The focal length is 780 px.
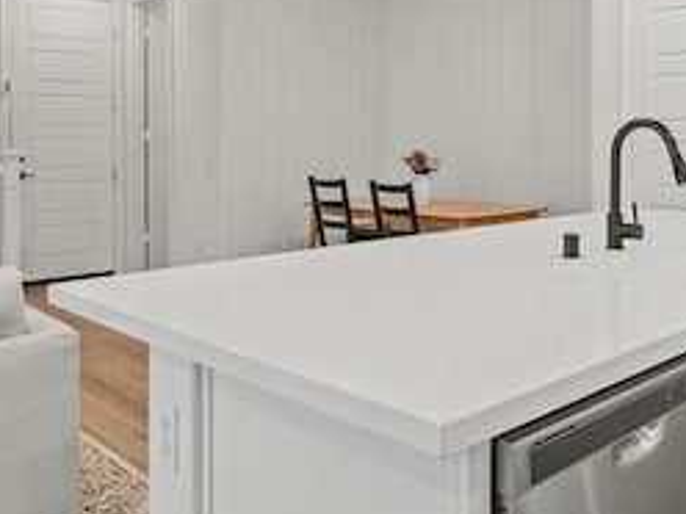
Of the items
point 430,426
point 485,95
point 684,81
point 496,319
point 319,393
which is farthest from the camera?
point 485,95

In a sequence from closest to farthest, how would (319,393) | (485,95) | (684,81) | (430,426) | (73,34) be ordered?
(430,426), (319,393), (684,81), (485,95), (73,34)

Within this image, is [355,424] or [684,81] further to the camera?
[684,81]

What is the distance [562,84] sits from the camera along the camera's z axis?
5.26 m

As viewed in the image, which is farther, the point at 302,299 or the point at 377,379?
the point at 302,299

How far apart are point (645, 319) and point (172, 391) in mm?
779

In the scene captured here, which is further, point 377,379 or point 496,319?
point 496,319

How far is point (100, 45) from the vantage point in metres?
7.09

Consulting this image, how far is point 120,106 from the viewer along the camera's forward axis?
722 cm

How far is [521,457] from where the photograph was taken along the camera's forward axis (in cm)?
94

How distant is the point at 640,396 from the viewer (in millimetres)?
1090

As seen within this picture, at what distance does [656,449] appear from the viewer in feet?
3.71

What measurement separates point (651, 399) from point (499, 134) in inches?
192

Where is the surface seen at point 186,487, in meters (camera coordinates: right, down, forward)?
(-0.24, 0.36, 1.39)

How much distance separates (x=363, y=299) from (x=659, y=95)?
3101 millimetres

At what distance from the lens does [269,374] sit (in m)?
1.07

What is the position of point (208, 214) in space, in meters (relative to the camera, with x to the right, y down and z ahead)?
(-0.96, -0.35, 6.13)

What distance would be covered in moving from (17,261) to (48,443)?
3.59 m

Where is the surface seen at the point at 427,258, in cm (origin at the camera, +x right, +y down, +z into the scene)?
(21, 0, 189)

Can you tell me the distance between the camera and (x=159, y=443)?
144cm

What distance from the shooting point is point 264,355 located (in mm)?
1107

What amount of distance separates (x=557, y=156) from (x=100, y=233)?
4.05 meters

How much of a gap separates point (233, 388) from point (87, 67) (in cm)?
637
